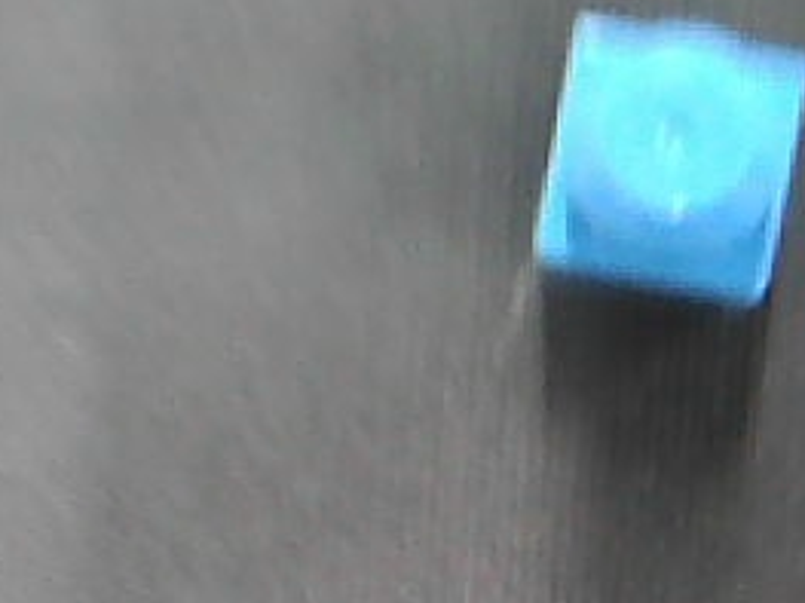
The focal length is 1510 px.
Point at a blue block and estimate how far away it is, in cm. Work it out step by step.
Pixel: (677, 120)
Endpoints: (556, 134), (788, 177)
Size in the image = √((788 − 556)² + (177 − 134)²) = 236 px
Actual size ≈ 2.8 cm
Depth = focal length × actual size ÷ size in the image = 1510 × 2.8 ÷ 236 = 17.9 cm
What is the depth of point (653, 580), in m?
0.236
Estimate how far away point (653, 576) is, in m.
0.236
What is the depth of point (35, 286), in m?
0.238
